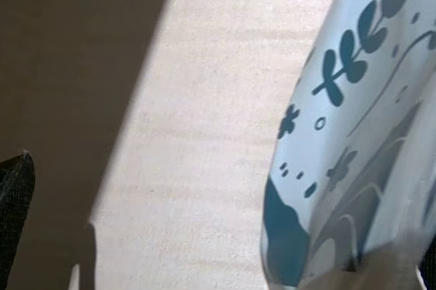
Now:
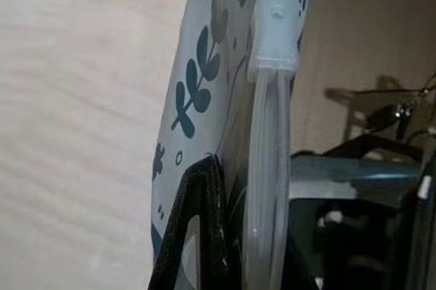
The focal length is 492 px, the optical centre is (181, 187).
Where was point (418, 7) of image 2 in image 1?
out of view
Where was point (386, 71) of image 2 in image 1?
out of view
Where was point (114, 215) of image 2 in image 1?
out of view
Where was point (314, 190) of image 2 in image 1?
out of view
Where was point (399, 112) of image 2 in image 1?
out of view
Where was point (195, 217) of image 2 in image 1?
on the gripper
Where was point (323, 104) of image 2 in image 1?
out of view
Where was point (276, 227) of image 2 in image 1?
on the gripper
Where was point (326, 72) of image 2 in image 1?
out of view
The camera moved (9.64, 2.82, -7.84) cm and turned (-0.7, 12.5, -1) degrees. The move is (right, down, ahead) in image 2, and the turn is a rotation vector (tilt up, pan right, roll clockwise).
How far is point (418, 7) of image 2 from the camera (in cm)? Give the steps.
Same point in image 1: out of view, so can't triangulate
Estimated depth: about 126.5 cm
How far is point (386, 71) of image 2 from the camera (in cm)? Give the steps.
Same point in image 1: out of view, so can't triangulate
Estimated depth: about 122.4 cm
